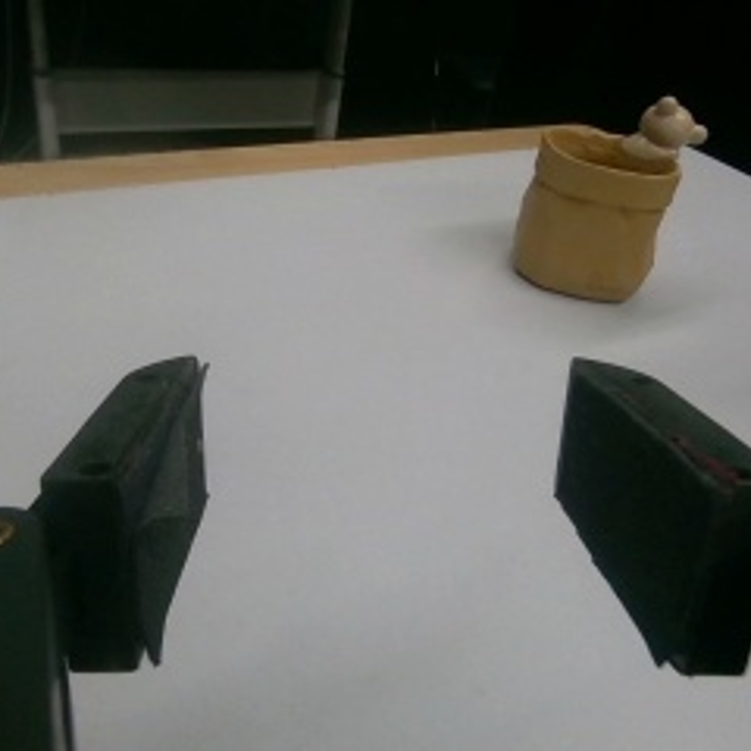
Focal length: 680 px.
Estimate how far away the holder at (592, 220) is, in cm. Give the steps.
Real size ≈ 7.2 cm
Edges: (537, 164), (661, 217)
Size in pixels = sqrt((661 - 537)^2 + (217 - 164)^2) = 135 px
Distance = focal length * real size / size in pixels = 680 * 7.2 / 135 = 36.3 cm
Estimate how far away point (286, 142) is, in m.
1.88
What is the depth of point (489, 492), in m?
0.27
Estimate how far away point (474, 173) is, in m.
0.54
